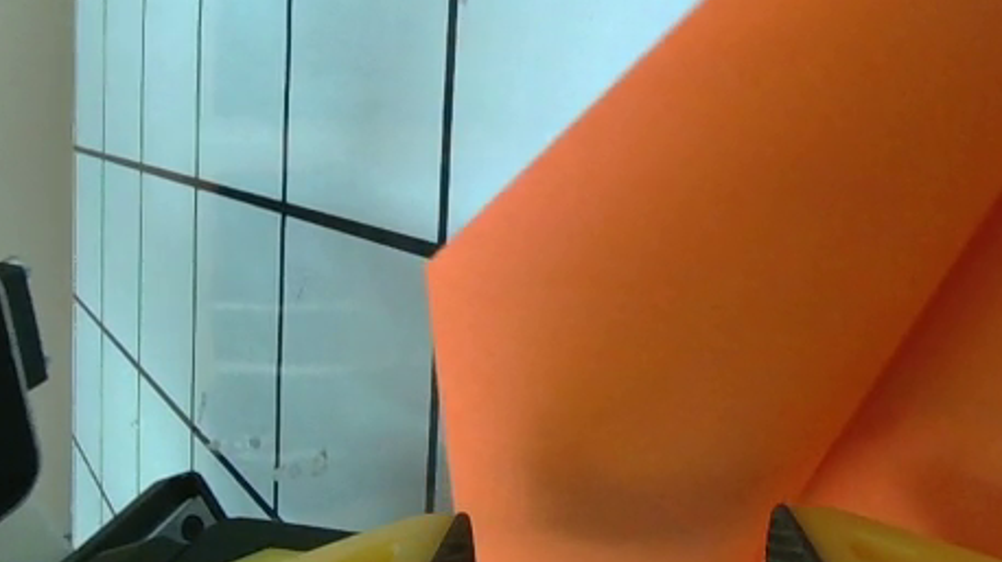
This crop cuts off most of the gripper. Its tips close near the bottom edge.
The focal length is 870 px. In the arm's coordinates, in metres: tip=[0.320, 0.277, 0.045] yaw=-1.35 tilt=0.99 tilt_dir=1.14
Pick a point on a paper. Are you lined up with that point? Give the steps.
Paper: at (845, 250)
Where the gripper would land, going straight down: (726, 528)
Gap right in the image ≈ 0.018 m
Gap up in the image ≈ 0.033 m
Image right, in the arm's axes = (cos(yaw), sin(yaw)) = (cos(-1.35), sin(-1.35)) = (0.219, -0.976)
Image up, in the arm's axes = (-sin(yaw), cos(yaw)) = (0.976, 0.219)
Move = gap right * image right + gap up * image up = 0.018 * (0.219, -0.976) + 0.033 * (0.976, 0.219) = (0.036, -0.010) m
Target = tip + move = (0.320, 0.277) + (0.036, -0.010) = (0.356, 0.267) m
Distance to move = sqrt(0.036^2 + (-0.010)^2) = 0.037 m
Lined up (within 0.02 m)? 0.037 >= 0.02, so no
